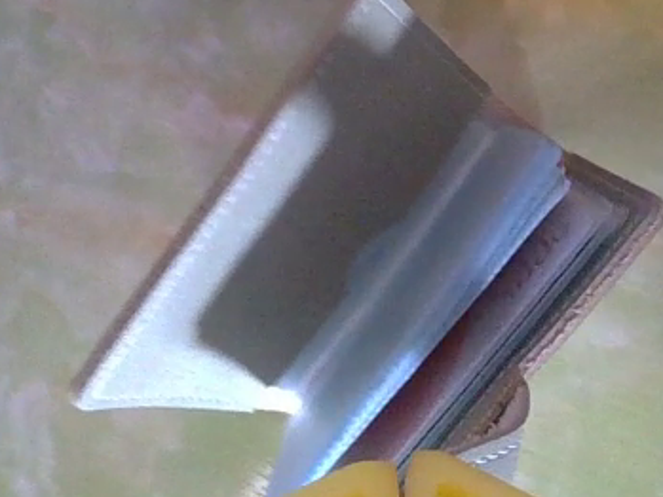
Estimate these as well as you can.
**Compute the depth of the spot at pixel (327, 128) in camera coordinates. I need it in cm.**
Around 14.1 cm.

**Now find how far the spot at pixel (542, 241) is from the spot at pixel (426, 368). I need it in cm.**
Around 3.2 cm, point to point.

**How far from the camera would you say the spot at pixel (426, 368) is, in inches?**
The depth is 5.5 in.

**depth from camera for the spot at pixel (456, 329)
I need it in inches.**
About 5.4 in from the camera.

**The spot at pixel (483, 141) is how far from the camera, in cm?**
About 15.1 cm.

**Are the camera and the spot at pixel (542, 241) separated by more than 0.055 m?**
yes

